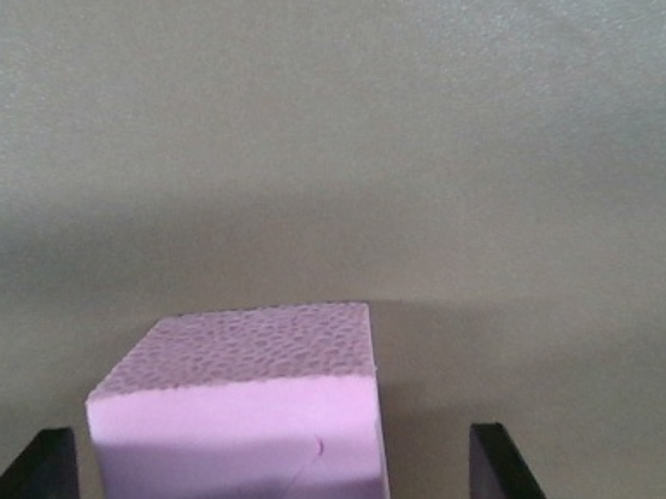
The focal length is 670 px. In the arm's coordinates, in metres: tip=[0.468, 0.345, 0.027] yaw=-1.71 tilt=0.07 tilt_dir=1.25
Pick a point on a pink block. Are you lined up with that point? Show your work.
Pink block: pixel (237, 422)
Spot straight below the gripper: (275, 434)
Offset right in the picture ≈ -0.003 m
Offset up in the picture ≈ 0.018 m
Picture right, in the arm's axes = (cos(yaw), sin(yaw)) = (cos(-1.71), sin(-1.71)) = (-0.139, -0.990)
Picture up, in the arm's axes = (-sin(yaw), cos(yaw)) = (0.990, -0.139)
Move = offset right × picture right + offset up × picture up = -0.003 × (-0.139, -0.990) + 0.018 × (0.990, -0.139) = (0.018, 0.000) m
Target = tip + move = (0.468, 0.345) + (0.018, 0.000) = (0.486, 0.345) m
Distance to move = √(0.018² + 0.000²) = 0.018 m
Lined up (within 0.02 m)? 0.018 < 0.02, so yes
